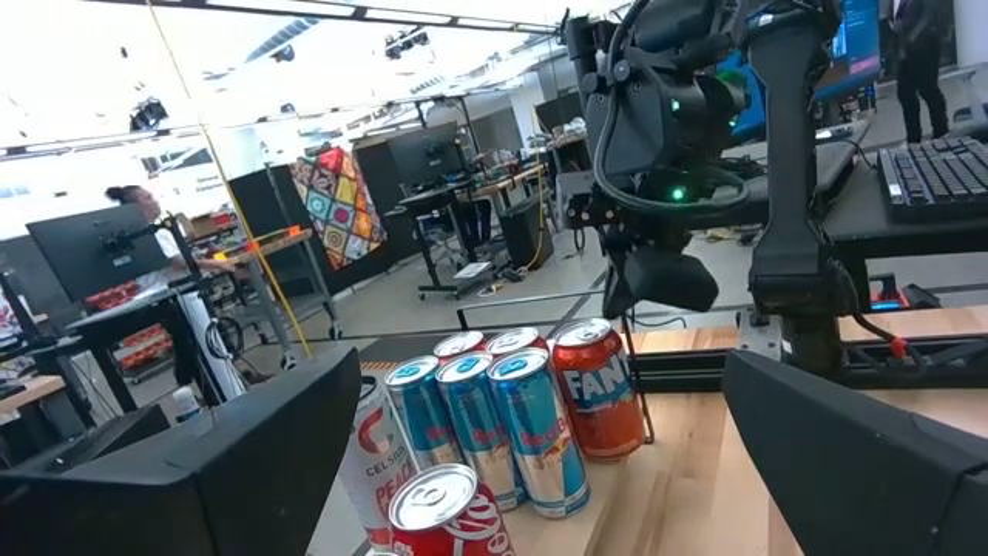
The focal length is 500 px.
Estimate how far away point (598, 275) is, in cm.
383.3
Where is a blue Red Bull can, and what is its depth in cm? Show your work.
Position in the image: (460, 377)
Endpoints: (459, 439), (504, 428)
Apparent size = sqrt((504 - 459)^2 + (439 - 428)^2) = 46 px
Real size: about 4.1 cm
Depth = focal length * real size / apparent size = 500 * 4.1 / 46 = 44.6 cm
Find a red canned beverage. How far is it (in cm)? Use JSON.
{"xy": [375, 468], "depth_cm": 38.3}
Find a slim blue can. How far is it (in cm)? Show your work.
Position in the image: (527, 394)
Endpoints: (514, 352), (566, 517)
Apparent size = sqrt((566 - 514)^2 + (517 - 352)^2) = 173 px
Real size: about 14.3 cm
Depth = focal length * real size / apparent size = 500 * 14.3 / 173 = 41.3 cm
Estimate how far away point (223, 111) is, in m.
4.990
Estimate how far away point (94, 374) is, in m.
2.772
